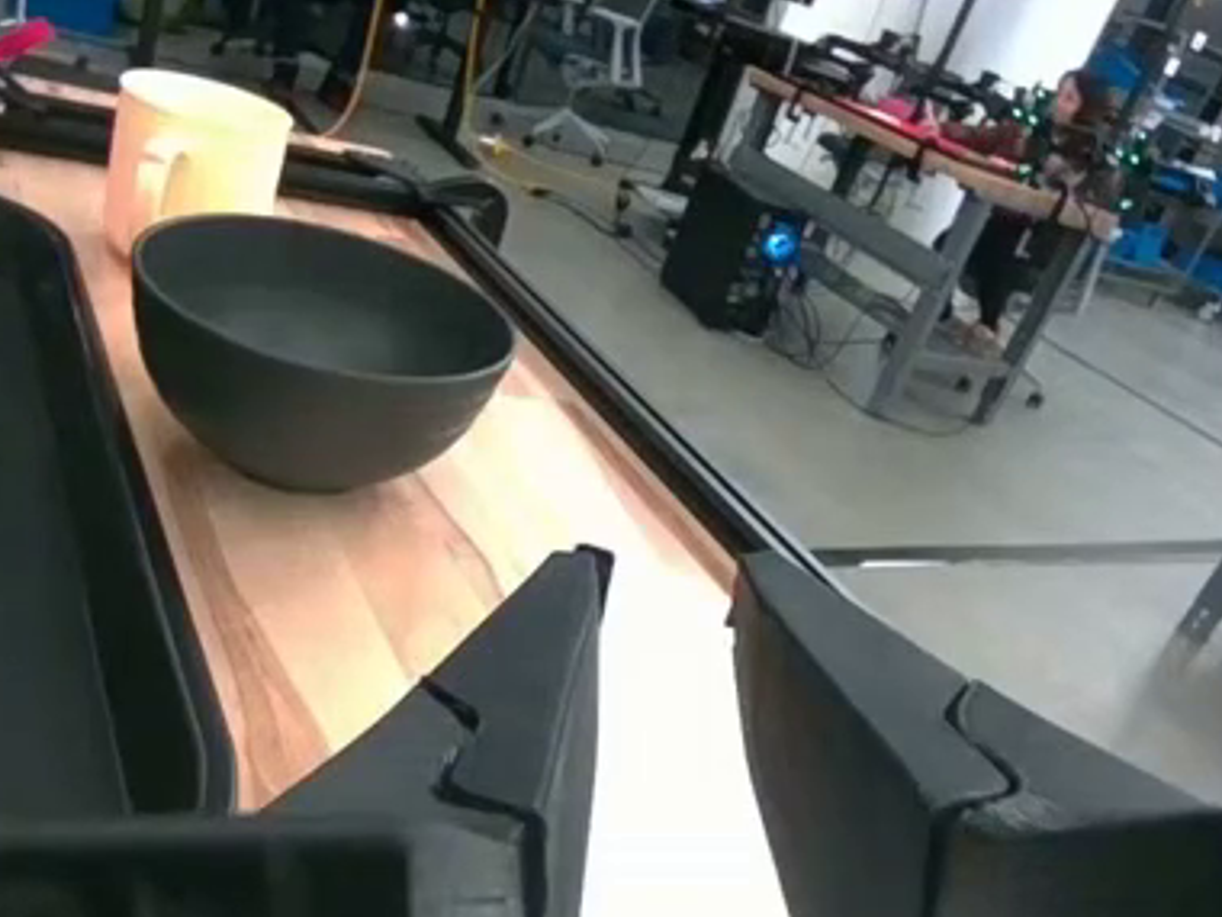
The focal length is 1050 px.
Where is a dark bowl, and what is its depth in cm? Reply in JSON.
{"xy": [278, 374], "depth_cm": 34.6}
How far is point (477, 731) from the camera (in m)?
0.07
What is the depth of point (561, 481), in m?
0.47
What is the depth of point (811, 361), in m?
3.43
